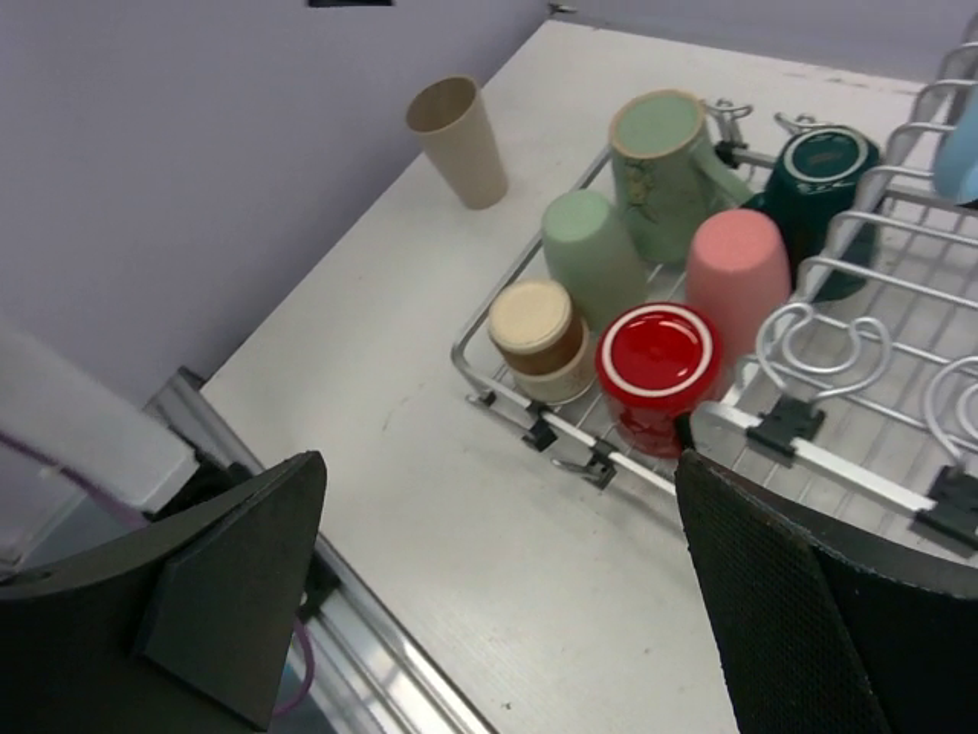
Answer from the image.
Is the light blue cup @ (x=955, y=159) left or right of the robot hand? For the light blue cup @ (x=955, y=159), it's right.
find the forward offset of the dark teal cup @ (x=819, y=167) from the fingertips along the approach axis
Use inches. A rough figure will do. 11in along the approach axis.
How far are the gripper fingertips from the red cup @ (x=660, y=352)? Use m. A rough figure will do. Roughly 0.27m.
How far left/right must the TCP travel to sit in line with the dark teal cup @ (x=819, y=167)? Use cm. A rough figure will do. Approximately 21cm right.
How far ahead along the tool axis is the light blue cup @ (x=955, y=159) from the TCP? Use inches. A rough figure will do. Approximately 5in.
